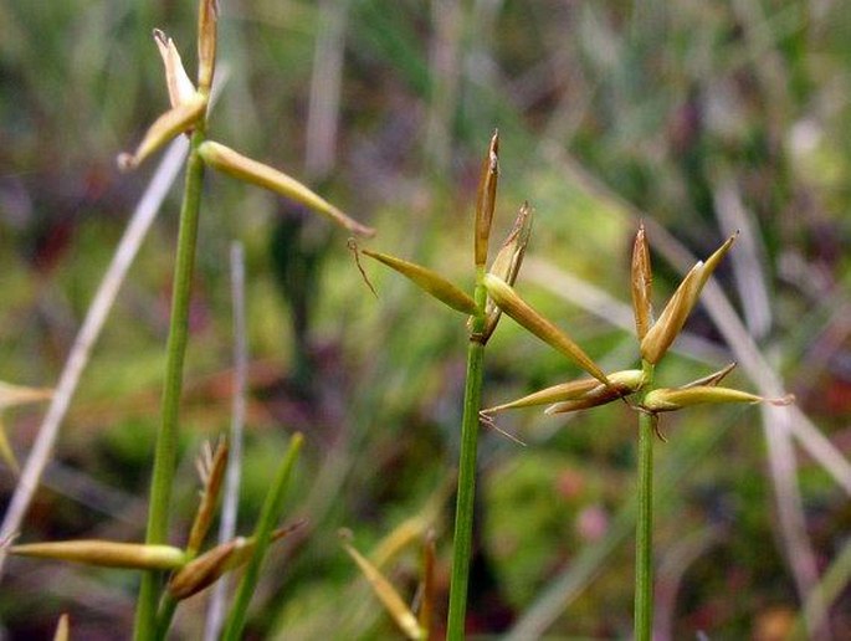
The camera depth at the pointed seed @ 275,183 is 73 millimetres.
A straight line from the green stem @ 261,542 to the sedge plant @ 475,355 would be 14 millimetres long.
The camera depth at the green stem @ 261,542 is 77 millimetres.
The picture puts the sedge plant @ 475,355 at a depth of 70 millimetres.
